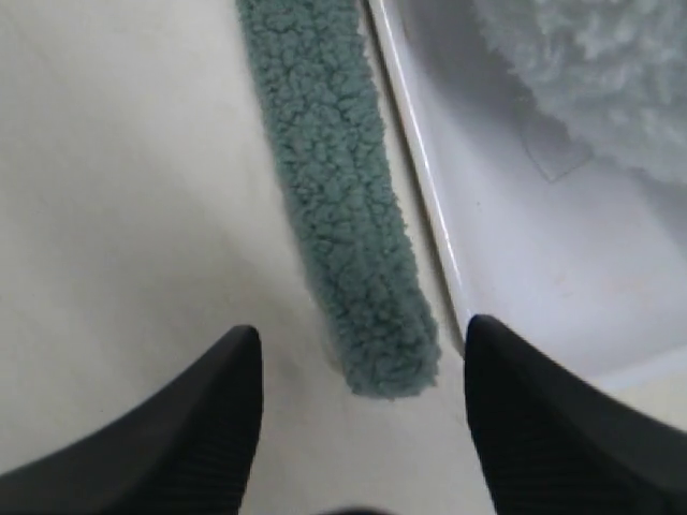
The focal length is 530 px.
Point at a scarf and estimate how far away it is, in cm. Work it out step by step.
Location: (334, 182)
Edge pixels: (285, 207), (392, 181)
Apparent span = sqrt((392 - 285)^2 + (207 - 181)^2) = 110 px
Physical span: about 3.3 cm
Depth = focal length * physical span / apparent span = 530 * 3.3 / 110 = 15.9 cm
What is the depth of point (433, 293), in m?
0.172
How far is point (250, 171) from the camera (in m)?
0.164
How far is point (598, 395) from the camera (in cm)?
8.1
